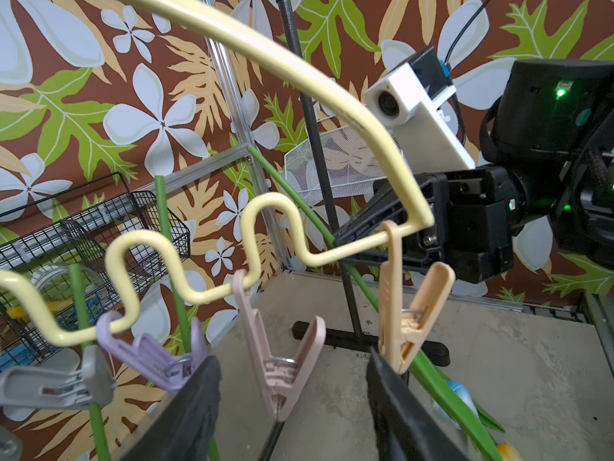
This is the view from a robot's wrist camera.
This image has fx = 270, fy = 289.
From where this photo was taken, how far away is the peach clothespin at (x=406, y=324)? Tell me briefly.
About 13.9 centimetres from the camera.
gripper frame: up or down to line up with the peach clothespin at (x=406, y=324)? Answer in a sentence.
Go down.
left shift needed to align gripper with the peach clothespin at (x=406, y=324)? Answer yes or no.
no
